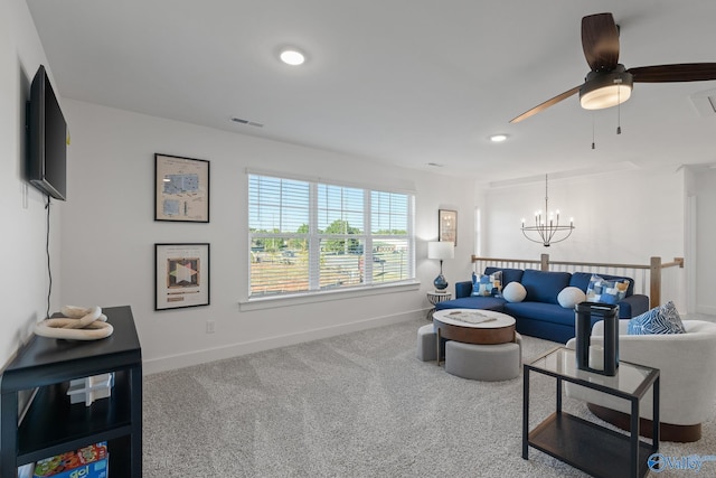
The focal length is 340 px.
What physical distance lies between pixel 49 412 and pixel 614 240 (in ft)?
23.8

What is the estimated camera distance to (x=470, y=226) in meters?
6.50

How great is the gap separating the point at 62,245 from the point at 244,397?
6.37 feet

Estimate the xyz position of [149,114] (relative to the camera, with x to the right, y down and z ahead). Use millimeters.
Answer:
(-1921, -1143, 3168)

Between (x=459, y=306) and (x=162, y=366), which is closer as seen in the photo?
(x=162, y=366)

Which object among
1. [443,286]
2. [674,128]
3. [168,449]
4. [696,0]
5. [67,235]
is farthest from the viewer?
[443,286]

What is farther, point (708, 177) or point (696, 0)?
point (708, 177)

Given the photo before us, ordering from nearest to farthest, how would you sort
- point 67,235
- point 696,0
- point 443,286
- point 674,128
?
1. point 696,0
2. point 67,235
3. point 674,128
4. point 443,286

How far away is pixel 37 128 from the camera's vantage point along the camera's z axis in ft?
5.13

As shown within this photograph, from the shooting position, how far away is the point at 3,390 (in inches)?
44.1

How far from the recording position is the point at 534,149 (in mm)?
4285

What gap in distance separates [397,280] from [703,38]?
403 cm

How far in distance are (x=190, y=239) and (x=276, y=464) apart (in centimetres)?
230

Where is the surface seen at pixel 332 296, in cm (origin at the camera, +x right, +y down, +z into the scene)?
(-33, 74, 449)

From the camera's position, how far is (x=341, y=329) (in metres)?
4.53

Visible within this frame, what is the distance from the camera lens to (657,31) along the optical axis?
6.13 feet

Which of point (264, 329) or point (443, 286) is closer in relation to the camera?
point (264, 329)

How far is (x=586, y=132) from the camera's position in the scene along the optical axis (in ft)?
11.8

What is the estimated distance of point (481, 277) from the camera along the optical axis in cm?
520

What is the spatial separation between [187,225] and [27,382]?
239 cm

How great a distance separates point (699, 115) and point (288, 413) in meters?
4.36

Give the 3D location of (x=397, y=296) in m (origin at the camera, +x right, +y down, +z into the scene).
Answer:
(0.60, 0.87, 5.23)

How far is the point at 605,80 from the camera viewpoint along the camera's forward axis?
1729 mm
